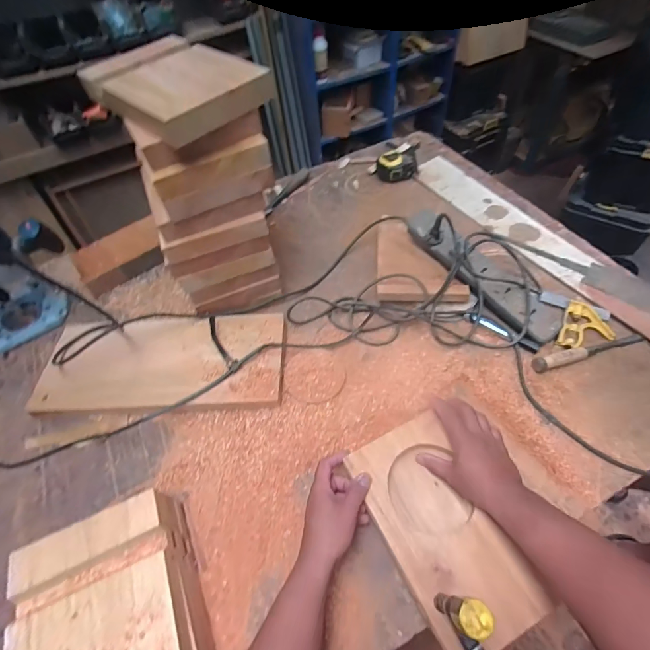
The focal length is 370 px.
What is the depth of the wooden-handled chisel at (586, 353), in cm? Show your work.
Endpoints: (531, 366), (644, 339)
Physical size ≈ 20.0 cm
Apparent size = √((644 - 531)² + (366 - 339)²) = 116 px
Depth = focal length · physical size / apparent size = 370 · 20.0 / 116 = 63.8 cm
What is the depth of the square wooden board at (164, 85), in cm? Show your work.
Endpoints: (78, 72), (275, 95)
Physical size ≈ 29.1 cm
Apparent size = √((275 - 78)² + (95 - 72)²) = 198 px
Depth = focal length · physical size / apparent size = 370 · 29.1 / 198 = 54.4 cm
